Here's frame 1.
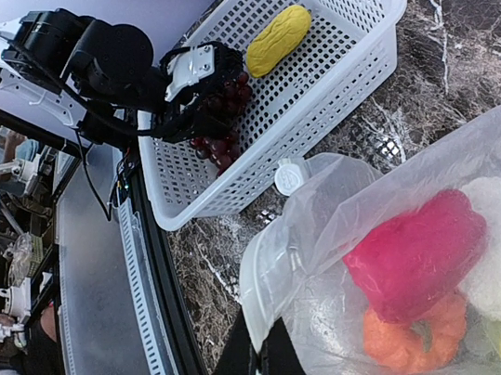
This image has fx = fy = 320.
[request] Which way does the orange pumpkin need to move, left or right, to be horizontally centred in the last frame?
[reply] left
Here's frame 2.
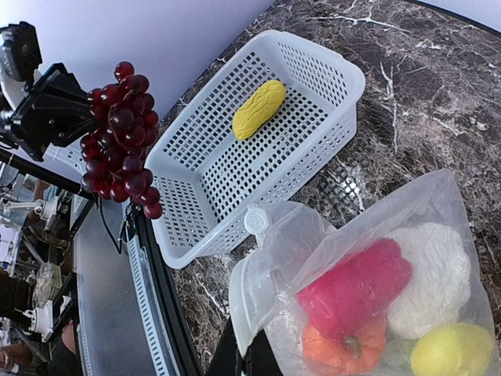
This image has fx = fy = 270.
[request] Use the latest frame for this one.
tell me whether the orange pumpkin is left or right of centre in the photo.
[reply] right
